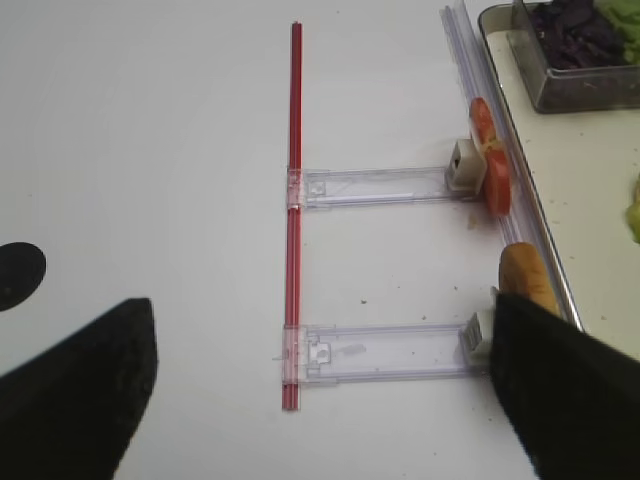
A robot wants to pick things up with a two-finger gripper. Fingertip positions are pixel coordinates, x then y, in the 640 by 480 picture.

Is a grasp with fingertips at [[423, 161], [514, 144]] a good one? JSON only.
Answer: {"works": true}

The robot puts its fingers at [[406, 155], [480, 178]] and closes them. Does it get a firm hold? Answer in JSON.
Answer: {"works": false, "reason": "finger_hits_object"}

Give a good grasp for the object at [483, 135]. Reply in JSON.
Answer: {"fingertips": [[439, 154], [514, 178]]}

